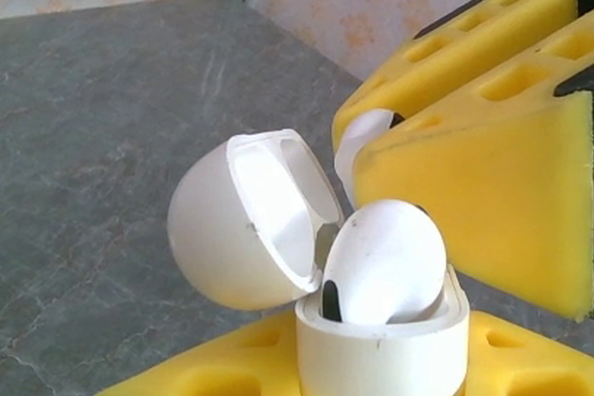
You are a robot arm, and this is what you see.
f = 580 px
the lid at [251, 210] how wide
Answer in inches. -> The lid at [251, 210] has a width of 0.8 in.
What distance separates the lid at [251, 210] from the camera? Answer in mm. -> Looking through the camera, the lid at [251, 210] is about 63 mm away.
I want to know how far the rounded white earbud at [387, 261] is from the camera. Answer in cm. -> From where the picture was taken, the rounded white earbud at [387, 261] is about 6.8 cm away.
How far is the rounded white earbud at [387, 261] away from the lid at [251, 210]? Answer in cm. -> The direct distance between the rounded white earbud at [387, 261] and the lid at [251, 210] works out to 1.7 cm.
